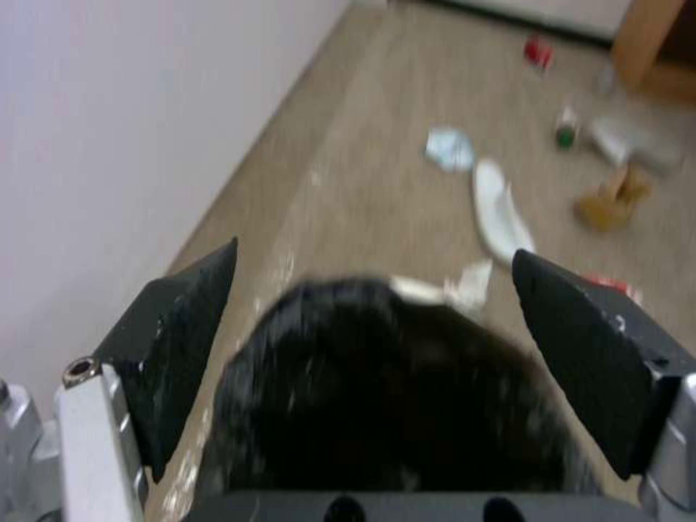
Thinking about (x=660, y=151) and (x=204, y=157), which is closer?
(x=204, y=157)

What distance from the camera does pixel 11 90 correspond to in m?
0.325

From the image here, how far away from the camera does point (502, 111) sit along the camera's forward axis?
1103 millimetres

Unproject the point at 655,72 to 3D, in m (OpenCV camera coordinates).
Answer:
(1.052, -0.485, 1.231)

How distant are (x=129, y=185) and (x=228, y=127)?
273 millimetres

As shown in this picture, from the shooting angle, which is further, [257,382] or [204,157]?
[204,157]

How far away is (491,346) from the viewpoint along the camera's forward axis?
295 mm

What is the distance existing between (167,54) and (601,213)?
0.900 meters

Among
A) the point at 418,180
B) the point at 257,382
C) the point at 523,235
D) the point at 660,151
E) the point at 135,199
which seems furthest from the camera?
the point at 660,151

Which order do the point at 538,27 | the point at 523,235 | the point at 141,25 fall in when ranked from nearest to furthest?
the point at 141,25 → the point at 523,235 → the point at 538,27

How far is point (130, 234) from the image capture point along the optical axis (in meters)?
0.510

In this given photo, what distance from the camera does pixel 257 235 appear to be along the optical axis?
0.725 metres

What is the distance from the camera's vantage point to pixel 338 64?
116.6cm

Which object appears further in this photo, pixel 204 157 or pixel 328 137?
pixel 328 137

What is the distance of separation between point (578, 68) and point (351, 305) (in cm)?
146.1

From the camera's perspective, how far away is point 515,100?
1.148m

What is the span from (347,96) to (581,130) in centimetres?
70.8

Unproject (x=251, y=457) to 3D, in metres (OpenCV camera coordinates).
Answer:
(-0.069, 0.105, 0.249)

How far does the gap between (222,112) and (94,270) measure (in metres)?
0.331

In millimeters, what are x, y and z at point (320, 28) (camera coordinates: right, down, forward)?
(-97, -566, 1159)

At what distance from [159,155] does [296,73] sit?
580 millimetres

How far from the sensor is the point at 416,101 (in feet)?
3.539

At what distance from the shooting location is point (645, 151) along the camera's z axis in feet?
3.300
